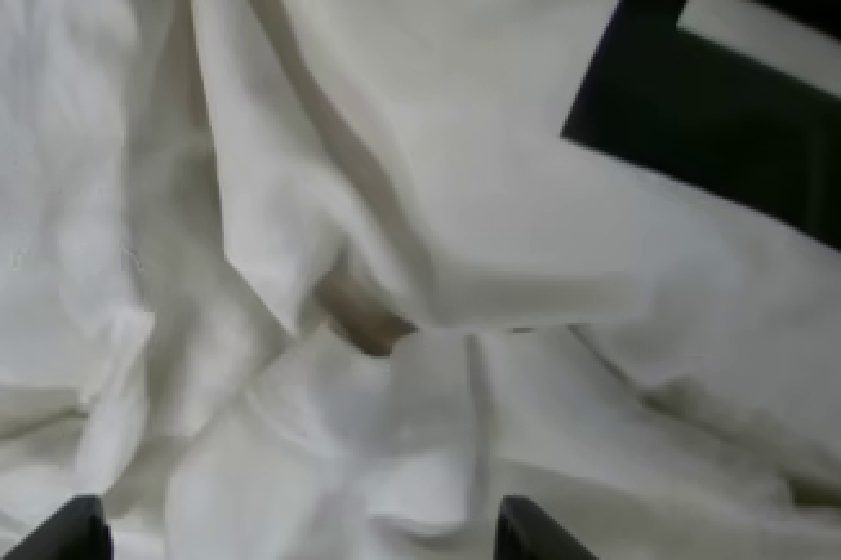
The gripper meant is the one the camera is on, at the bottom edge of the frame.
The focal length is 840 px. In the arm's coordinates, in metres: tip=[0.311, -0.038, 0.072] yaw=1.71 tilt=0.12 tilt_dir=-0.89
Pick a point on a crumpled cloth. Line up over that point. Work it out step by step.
Crumpled cloth: pixel (256, 241)
Where the gripper would land: (349, 209)
Error right in the image ≈ -0.018 m
Error up in the image ≈ -0.008 m
Image right, in the arm's axes = (cos(yaw), sin(yaw)) = (cos(1.71), sin(1.71)) = (-0.139, 0.990)
Image up, in the arm's axes = (-sin(yaw), cos(yaw)) = (-0.990, -0.139)
Move = error right × image right + error up × image up = -0.018 × (-0.139, 0.990) + (-0.008) × (-0.990, -0.139) = (0.010, -0.017) m
Goal = tip + move = (0.311, -0.038) + (0.010, -0.017) = (0.321, -0.055) m
Distance to move = √(0.010² + (-0.017)²) = 0.01972 m
Lined up before moving (within 0.02 m)? 0.01972 < 0.02, so yes
